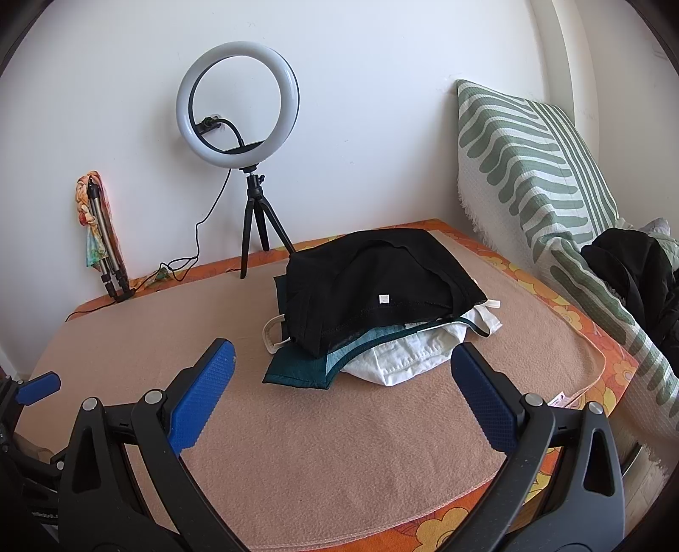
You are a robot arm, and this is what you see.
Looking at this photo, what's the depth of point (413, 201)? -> 0.681 metres
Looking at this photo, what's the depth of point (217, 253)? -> 0.606 metres
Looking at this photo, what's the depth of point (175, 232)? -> 0.549 metres
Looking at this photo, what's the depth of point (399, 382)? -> 0.259 metres
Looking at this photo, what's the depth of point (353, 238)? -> 0.395 metres
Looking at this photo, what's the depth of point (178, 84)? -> 0.392 metres
